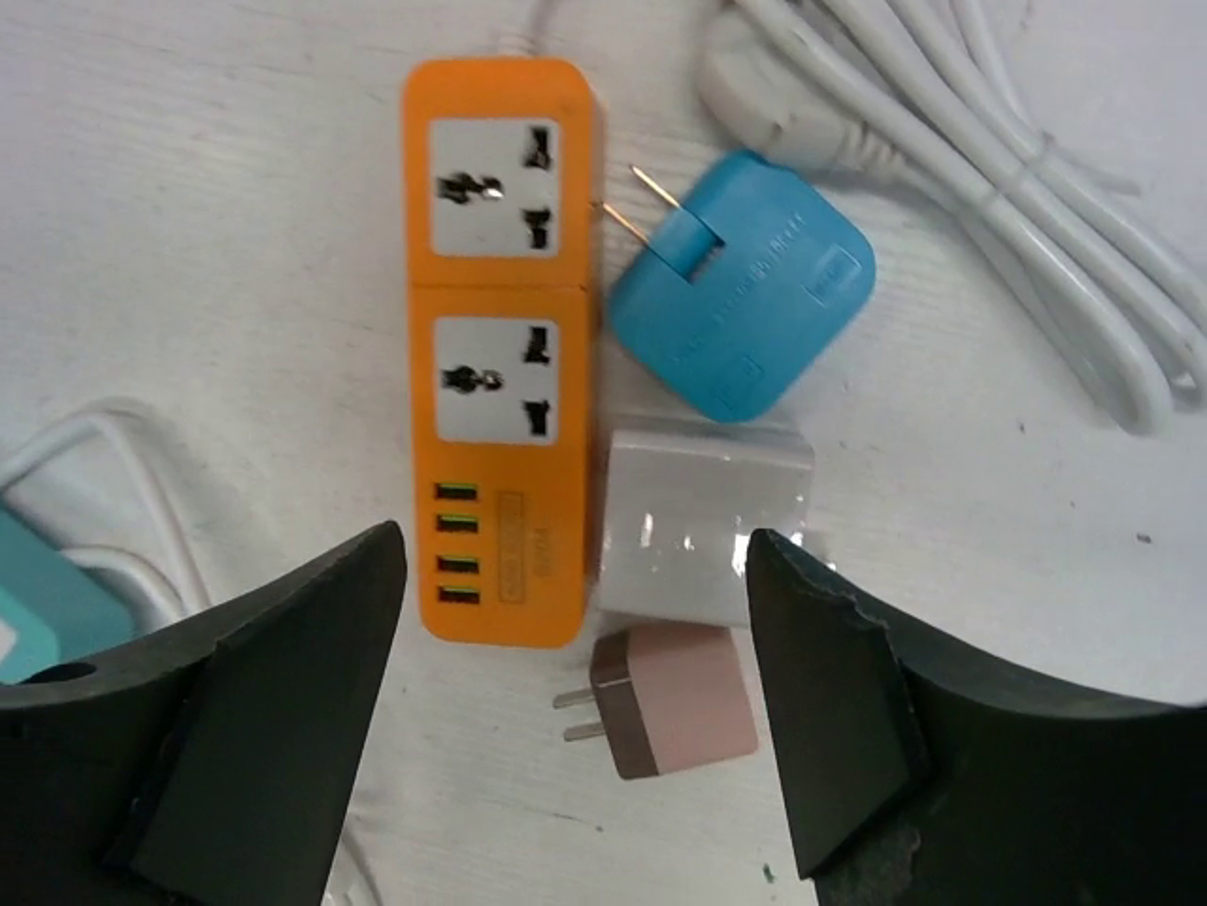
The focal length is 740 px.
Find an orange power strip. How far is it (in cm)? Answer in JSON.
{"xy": [500, 131], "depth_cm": 18.5}
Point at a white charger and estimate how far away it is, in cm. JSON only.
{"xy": [693, 489], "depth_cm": 20.5}
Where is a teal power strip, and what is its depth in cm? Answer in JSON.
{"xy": [61, 618], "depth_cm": 22.1}
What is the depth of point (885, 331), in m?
0.22
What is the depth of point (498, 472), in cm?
20.5
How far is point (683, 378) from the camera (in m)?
0.21
